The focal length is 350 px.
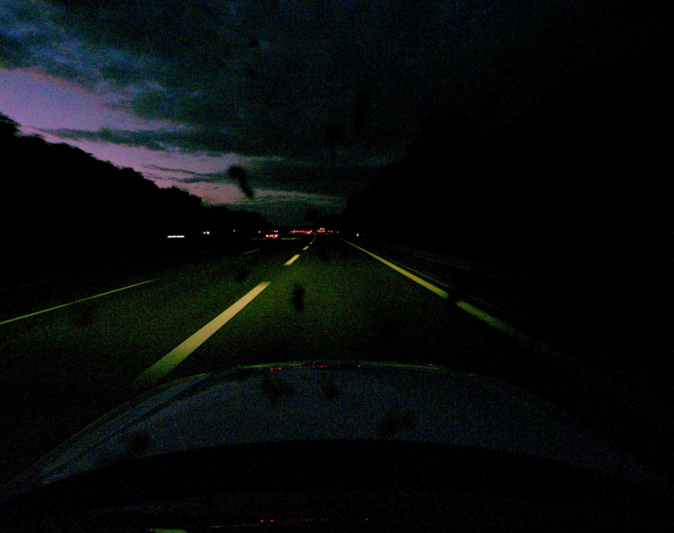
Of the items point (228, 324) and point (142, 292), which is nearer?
point (228, 324)

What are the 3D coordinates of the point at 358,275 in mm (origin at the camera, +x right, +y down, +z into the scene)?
(740, 277, 11960)

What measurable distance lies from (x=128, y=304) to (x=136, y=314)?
1.08 m

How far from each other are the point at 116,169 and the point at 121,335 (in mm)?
72094

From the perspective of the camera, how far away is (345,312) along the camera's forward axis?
21.6 feet

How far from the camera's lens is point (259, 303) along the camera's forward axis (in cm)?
745

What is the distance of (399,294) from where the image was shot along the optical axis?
8.26 m

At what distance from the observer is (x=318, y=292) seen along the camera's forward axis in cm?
883

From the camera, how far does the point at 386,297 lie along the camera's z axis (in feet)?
26.4

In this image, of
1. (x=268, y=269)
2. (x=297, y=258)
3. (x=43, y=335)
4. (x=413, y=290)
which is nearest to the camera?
(x=43, y=335)

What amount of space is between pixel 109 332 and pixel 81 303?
124 inches

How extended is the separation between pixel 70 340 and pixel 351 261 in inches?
516

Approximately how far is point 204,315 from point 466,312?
4798 millimetres

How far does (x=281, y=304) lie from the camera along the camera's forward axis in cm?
739

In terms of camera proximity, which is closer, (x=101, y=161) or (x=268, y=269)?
(x=268, y=269)

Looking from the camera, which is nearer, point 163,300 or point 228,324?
point 228,324

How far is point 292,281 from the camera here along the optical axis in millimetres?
10725

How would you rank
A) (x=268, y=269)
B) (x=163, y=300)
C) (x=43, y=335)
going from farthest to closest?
(x=268, y=269) > (x=163, y=300) > (x=43, y=335)

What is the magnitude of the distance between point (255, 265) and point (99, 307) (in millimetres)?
8554

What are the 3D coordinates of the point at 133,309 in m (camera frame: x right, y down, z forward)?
(-4.08, 0.85, 6.99)

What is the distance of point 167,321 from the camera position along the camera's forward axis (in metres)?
6.10

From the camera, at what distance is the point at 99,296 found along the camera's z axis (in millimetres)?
8607

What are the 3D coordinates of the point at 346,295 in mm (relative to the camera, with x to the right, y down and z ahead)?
(217, 669, 8269)
